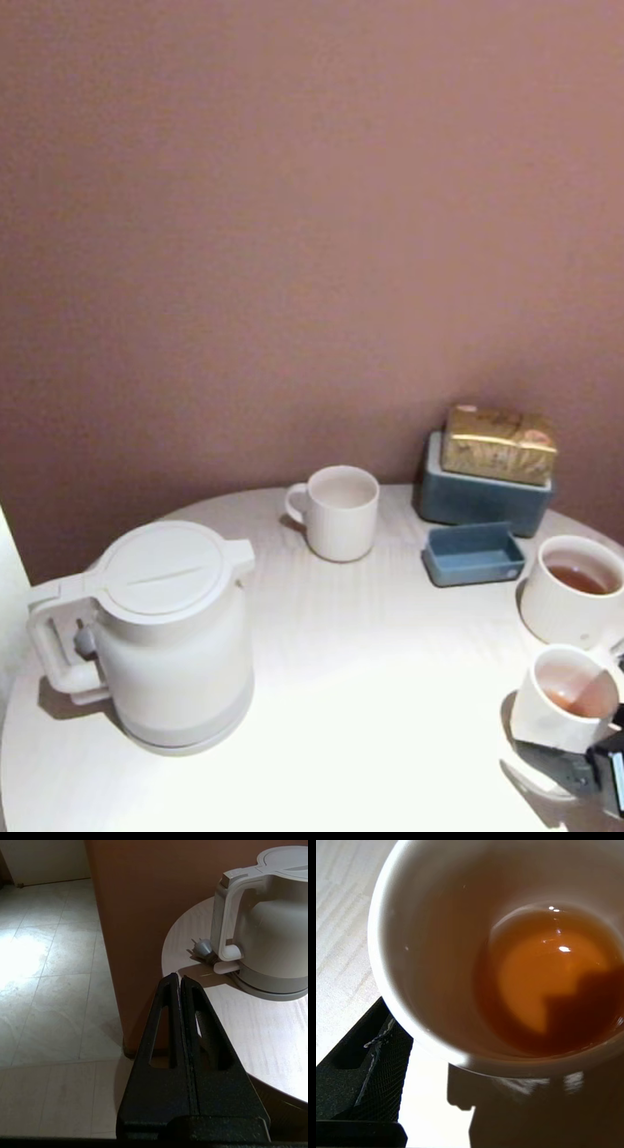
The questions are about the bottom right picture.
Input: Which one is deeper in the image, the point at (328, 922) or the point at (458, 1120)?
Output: The point at (328, 922)
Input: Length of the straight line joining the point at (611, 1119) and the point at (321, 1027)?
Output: Approx. 167 mm
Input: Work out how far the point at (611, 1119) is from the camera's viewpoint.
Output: Approx. 132 mm
